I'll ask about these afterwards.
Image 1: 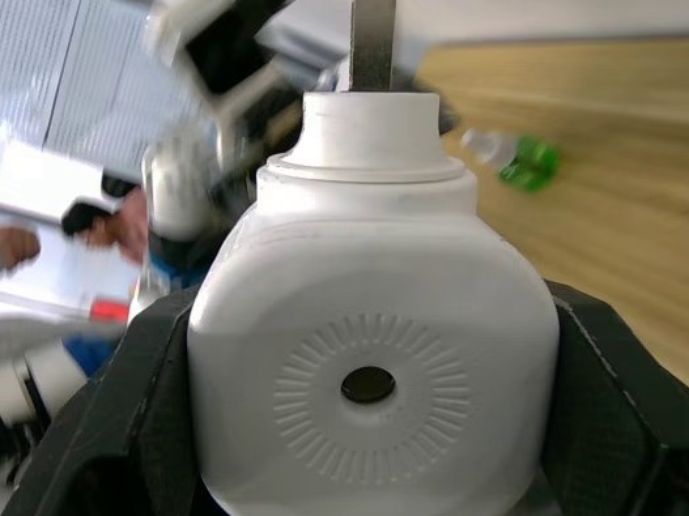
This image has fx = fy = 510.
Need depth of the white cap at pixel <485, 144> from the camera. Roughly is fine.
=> The white cap at pixel <485, 144> sits about 38 cm away.
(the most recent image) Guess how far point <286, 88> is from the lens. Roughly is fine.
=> Maybe 26 cm.
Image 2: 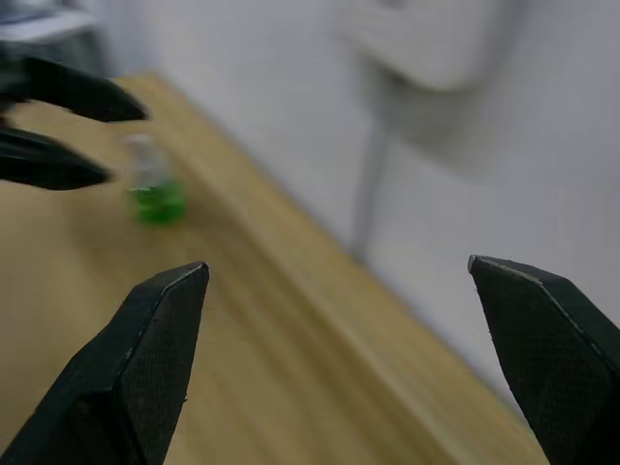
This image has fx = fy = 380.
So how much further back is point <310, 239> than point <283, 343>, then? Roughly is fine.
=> That's about 8 cm.
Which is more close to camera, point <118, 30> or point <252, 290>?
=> Point <252, 290>, it seems.
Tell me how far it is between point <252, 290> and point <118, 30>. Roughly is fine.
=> Roughly 71 cm.
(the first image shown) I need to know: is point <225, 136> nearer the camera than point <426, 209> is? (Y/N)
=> N
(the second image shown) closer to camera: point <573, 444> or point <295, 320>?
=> Point <573, 444> is the nearer one.
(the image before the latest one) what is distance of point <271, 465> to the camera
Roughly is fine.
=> 8 cm.
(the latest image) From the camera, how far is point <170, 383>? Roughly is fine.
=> Depth: 7 cm.
